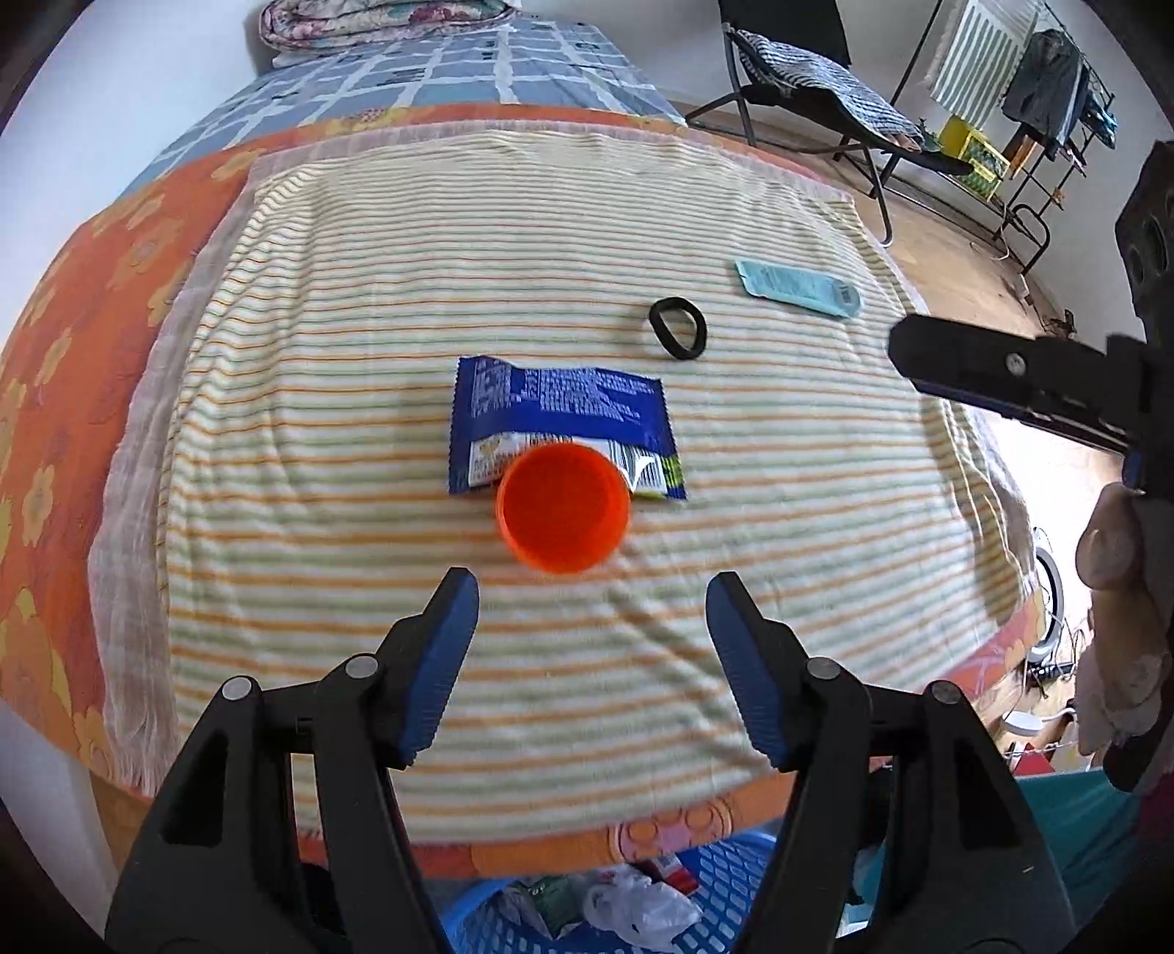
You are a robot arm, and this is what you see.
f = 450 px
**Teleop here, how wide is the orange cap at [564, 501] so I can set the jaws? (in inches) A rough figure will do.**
2 in.

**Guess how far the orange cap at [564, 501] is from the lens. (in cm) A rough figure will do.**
16 cm.

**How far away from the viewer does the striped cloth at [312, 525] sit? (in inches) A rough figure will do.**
6 in.

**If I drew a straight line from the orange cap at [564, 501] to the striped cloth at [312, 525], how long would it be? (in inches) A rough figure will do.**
4 in.

